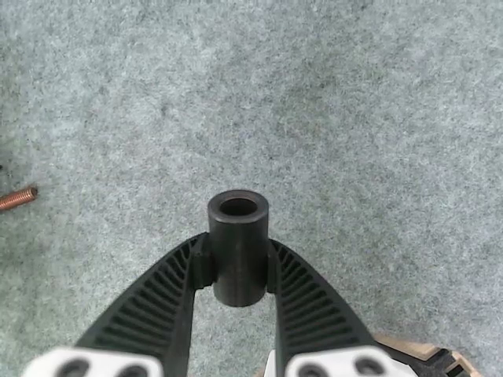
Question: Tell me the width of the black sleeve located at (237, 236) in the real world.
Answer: Around 19mm across.

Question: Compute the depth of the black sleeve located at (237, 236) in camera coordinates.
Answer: The camera is 111mm from the black sleeve located at (237, 236).

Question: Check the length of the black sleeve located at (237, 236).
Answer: I'd put the black sleeve located at (237, 236) at 43mm.

